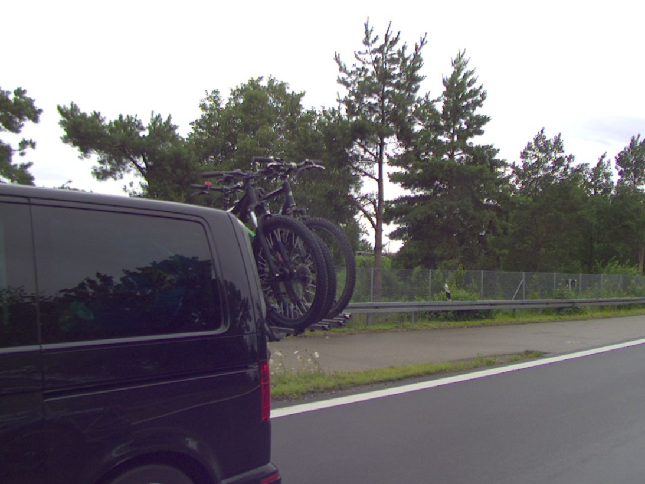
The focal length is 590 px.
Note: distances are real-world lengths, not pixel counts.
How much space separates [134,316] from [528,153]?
3644cm

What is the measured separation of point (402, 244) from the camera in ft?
92.8

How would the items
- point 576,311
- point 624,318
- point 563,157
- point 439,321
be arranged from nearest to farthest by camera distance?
point 439,321, point 624,318, point 576,311, point 563,157

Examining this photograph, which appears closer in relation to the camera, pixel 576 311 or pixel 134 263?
pixel 134 263

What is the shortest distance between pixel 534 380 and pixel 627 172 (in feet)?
145

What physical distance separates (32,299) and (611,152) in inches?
1870

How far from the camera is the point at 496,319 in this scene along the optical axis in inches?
818

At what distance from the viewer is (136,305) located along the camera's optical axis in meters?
2.61

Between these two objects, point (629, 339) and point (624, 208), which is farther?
point (624, 208)

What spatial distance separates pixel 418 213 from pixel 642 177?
96.7ft

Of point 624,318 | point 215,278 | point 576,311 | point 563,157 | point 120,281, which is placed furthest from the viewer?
point 563,157

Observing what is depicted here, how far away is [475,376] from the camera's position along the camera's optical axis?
936 cm

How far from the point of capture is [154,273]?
2547 millimetres

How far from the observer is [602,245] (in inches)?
1686

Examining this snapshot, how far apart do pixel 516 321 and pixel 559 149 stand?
62.3 ft

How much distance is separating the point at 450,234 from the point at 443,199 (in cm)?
169

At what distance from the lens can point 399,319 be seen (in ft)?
62.0

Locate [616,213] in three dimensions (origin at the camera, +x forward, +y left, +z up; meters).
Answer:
(43.30, -20.76, 1.86)

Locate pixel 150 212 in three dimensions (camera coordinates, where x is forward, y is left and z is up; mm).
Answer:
(2714, 809, 134)

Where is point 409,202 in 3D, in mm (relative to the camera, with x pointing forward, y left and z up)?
(29149, -4210, 1830)

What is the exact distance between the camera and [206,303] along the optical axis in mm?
2765

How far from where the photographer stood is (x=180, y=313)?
8.98ft

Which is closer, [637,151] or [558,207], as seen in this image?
[558,207]
